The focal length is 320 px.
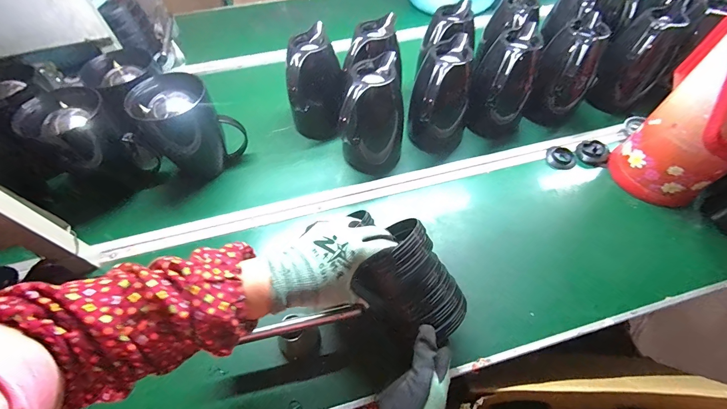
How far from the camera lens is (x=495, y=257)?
1.931 ft

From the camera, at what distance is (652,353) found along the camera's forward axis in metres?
0.806

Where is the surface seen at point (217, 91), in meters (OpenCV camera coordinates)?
(-0.395, -0.307, 0.869)

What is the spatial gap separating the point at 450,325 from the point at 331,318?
164 millimetres

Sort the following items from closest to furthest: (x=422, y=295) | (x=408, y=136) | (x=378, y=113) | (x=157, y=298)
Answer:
(x=157, y=298) < (x=422, y=295) < (x=378, y=113) < (x=408, y=136)

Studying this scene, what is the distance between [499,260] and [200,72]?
831mm

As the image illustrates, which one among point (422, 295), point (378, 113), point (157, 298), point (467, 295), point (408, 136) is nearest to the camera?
point (157, 298)

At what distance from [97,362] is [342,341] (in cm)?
30.1

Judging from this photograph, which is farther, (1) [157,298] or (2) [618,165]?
(2) [618,165]

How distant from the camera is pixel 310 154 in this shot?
0.696 meters

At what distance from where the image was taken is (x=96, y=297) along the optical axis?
276 millimetres

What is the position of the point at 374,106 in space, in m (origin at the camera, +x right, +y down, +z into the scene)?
(0.020, -0.181, 0.592)

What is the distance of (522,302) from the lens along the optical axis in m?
0.527

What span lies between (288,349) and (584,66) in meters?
0.756

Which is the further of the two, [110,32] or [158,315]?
[110,32]

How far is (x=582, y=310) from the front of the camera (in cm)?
51.2

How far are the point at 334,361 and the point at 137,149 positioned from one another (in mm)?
543

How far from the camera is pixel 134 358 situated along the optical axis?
0.916 ft

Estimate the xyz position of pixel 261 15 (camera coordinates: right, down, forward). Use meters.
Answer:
(-0.329, -0.609, 1.032)

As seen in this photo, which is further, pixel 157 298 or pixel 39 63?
pixel 39 63

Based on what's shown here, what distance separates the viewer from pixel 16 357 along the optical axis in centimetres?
22.5

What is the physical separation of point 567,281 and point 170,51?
1035 millimetres

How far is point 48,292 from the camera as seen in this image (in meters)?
0.261
